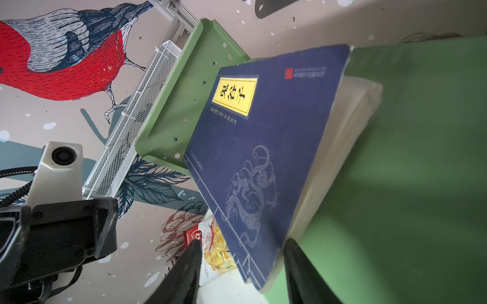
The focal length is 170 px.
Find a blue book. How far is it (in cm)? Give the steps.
Pixel: (264, 159)
Opposite edges: (219, 224), (322, 47)
Span in pixels = √((322 - 219)² + (224 - 47)²) = 205 px
True span ≈ 14.4 cm
Distance = focal length × true span / span in pixels = 170 × 14.4 / 205 = 11.9 cm
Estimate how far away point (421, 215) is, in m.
0.09
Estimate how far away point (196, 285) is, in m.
0.09
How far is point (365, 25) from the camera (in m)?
0.29
